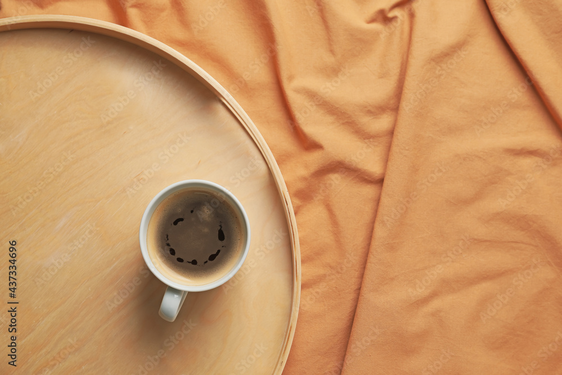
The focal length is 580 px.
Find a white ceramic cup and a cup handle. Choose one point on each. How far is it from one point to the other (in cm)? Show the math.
White ceramic cup: pixel (178, 288), depth ≈ 39.4 cm
Cup handle: pixel (172, 303), depth ≈ 39.0 cm
Offset in the image plane ≈ 1.0 cm
Depth offset = 39.4 - 39.0 = 0.4 cm
Total distance = √(offset in the image plane² + depth offset²) = √(1.0² + 0.4²) = 1.1 cm
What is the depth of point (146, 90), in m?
0.449
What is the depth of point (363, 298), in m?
0.546
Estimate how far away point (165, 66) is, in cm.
45.3
